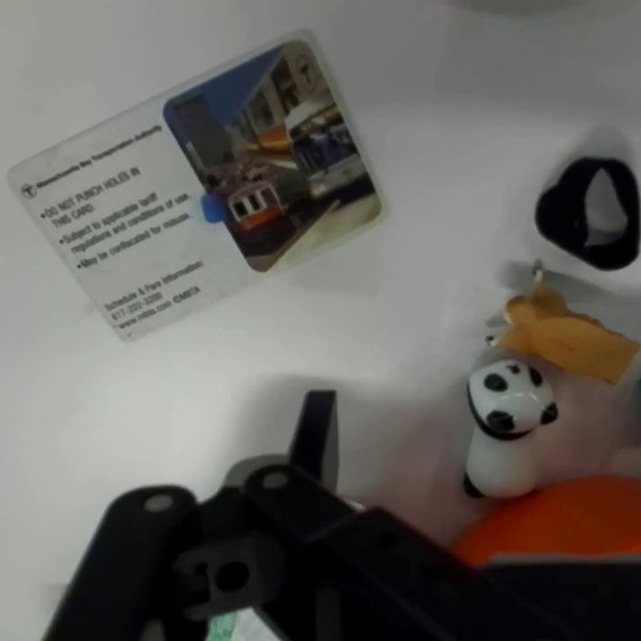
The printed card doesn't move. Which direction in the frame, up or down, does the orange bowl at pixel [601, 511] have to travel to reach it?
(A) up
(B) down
(A)
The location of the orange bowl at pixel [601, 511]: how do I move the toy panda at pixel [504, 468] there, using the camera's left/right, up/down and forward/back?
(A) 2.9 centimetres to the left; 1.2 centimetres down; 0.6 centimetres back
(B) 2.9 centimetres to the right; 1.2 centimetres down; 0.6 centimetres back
(B)
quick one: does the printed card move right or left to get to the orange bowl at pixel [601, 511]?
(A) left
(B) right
(B)
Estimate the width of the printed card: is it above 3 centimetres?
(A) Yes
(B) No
(A)
